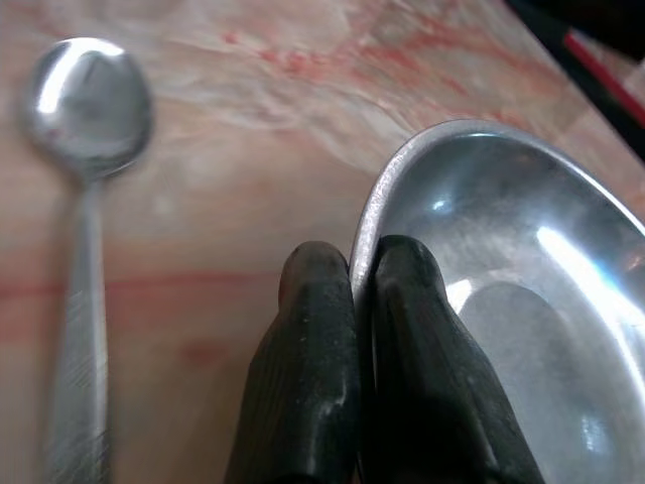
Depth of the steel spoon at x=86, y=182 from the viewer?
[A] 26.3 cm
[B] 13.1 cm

B

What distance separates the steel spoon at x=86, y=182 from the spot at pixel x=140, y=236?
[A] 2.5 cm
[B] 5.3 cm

A

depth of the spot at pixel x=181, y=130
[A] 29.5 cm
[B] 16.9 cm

B

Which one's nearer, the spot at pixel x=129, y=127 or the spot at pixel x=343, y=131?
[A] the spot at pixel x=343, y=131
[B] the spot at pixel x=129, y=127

B

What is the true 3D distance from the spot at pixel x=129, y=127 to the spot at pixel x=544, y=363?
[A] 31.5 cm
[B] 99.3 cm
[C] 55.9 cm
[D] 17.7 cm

D

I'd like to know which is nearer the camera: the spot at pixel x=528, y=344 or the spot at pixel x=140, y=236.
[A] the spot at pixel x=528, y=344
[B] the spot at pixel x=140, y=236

B

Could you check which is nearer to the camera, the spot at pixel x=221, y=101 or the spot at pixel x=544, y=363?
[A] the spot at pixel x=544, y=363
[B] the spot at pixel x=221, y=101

A

